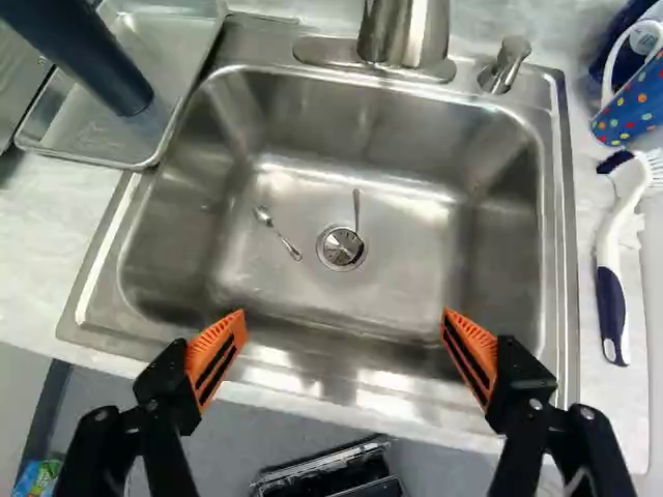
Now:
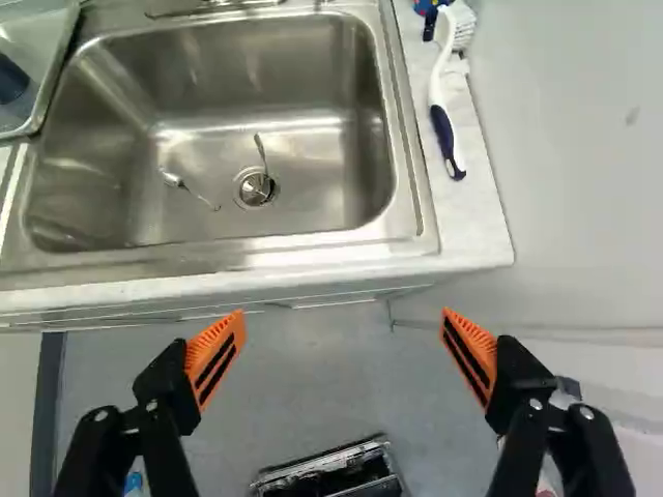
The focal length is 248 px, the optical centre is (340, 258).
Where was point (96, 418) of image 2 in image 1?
on the gripper
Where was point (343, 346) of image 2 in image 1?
hidden
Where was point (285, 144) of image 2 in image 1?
[383, 207]
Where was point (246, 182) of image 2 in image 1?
[332, 235]
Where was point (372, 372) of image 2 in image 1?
hidden
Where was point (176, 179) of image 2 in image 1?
[266, 216]
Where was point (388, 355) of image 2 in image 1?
hidden
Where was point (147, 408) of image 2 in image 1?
on the gripper
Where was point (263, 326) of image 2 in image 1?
hidden
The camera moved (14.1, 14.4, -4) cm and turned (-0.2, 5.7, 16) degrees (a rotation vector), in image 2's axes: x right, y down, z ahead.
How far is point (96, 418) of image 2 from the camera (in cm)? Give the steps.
Match in image 1: it moves with the camera, so can't triangulate
Estimated depth ~ 9.7 cm
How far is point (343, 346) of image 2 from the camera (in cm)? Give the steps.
Match in image 1: hidden, so can't triangulate
Estimated depth ~ 115.8 cm
